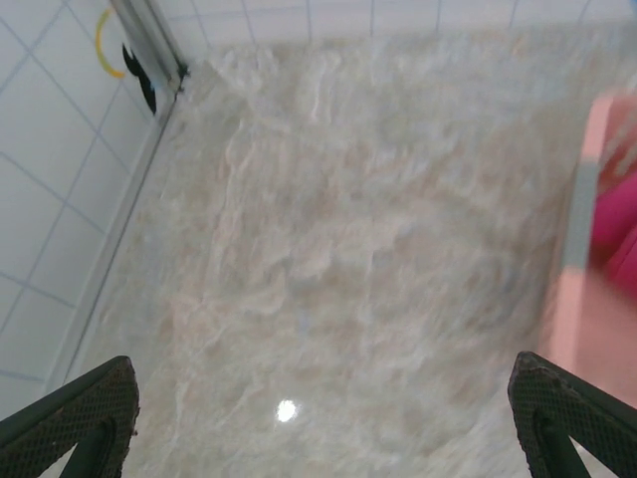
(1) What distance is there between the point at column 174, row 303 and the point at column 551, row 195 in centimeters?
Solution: 33 centimetres.
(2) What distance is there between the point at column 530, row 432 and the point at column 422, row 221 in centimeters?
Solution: 25 centimetres.
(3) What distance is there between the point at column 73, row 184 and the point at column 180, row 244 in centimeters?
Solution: 13 centimetres.
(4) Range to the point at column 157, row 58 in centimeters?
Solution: 49 centimetres.
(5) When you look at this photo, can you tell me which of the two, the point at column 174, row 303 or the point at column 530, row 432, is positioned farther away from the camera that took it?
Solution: The point at column 174, row 303.
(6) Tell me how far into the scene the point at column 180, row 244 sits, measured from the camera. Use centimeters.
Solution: 35 centimetres.
